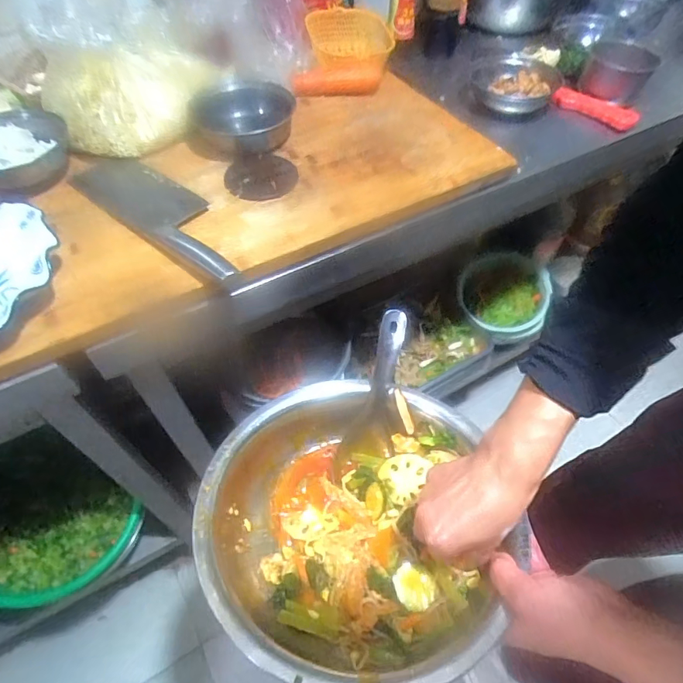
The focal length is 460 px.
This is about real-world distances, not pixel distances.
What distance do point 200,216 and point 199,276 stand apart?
0.11 m

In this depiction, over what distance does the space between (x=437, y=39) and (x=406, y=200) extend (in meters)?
0.48

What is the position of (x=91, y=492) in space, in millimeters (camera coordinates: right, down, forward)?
(-491, 296, 897)

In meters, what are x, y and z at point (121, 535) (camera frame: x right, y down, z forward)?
(-0.391, 0.344, 0.810)

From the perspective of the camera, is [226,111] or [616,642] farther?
[226,111]

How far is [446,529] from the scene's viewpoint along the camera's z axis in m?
0.35

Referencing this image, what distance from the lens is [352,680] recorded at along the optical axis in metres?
0.31

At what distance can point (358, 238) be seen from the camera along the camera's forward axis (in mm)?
548

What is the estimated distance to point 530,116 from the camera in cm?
71.3

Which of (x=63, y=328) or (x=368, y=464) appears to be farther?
(x=368, y=464)

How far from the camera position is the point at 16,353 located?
0.42 metres

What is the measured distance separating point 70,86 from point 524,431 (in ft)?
2.14

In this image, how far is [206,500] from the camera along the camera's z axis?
40.4 centimetres

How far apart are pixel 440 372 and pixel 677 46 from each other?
829mm

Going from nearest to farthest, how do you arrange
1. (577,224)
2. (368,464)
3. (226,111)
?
(368,464), (226,111), (577,224)

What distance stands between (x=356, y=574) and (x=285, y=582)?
2.57 inches

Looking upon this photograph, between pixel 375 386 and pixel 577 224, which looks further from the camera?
pixel 577 224

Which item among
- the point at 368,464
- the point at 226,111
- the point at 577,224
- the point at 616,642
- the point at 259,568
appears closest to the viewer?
the point at 616,642

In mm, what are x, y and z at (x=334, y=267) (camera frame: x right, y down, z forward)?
(-9, -91, 561)

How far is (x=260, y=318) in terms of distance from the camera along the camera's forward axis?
0.56 m

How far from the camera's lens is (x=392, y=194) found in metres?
0.57

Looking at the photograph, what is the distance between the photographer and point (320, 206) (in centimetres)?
55.2

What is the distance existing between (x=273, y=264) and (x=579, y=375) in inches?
12.83
